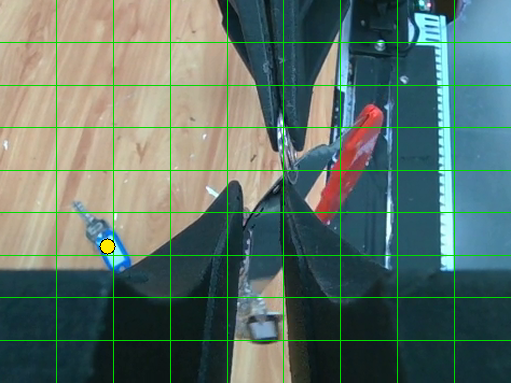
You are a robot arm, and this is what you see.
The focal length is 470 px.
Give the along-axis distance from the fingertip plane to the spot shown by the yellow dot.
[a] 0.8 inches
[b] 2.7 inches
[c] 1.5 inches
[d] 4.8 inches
d

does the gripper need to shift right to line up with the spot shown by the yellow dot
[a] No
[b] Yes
a

